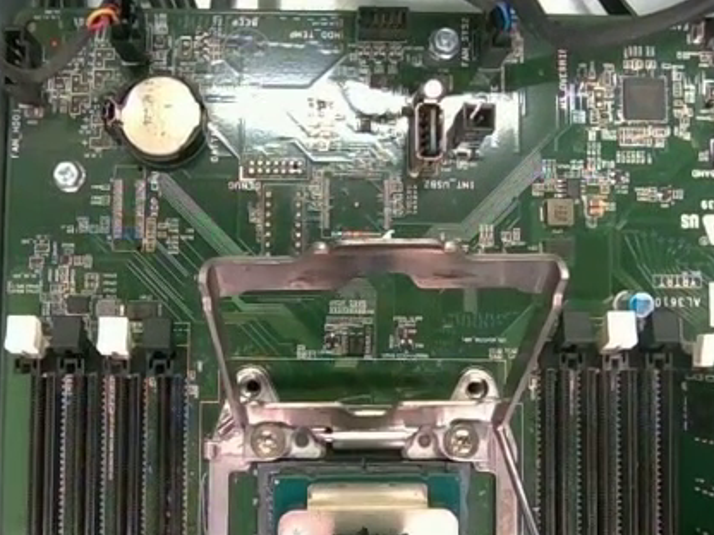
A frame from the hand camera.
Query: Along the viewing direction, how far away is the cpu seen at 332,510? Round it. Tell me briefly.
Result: 16 cm, roughly.
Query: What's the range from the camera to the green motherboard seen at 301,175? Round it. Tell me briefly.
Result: Roughly 17 cm.
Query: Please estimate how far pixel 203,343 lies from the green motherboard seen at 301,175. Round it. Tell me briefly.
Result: 5 cm
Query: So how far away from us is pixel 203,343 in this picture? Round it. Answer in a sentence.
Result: Pixel 203,343 sits about 17 cm away.
